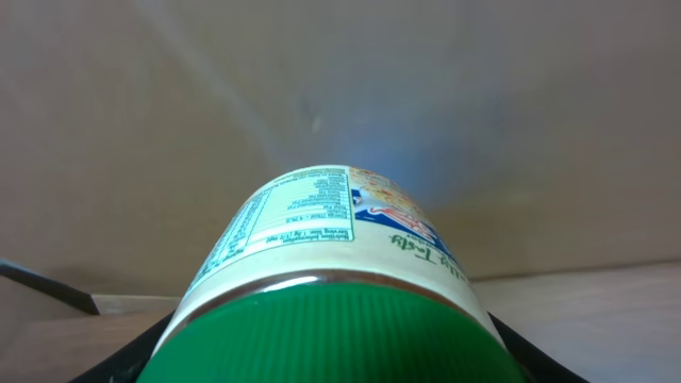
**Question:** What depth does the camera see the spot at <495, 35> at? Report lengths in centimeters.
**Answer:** approx. 16.4 centimeters

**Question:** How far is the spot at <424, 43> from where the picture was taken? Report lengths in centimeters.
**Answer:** approx. 17.1 centimeters

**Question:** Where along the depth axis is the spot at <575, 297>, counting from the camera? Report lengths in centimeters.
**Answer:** approx. 28.0 centimeters

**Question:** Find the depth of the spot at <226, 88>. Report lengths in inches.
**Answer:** approx. 8.2 inches

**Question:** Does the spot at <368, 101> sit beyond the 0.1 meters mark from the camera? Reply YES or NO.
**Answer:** YES

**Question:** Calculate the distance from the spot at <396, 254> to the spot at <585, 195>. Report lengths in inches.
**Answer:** approx. 9.1 inches

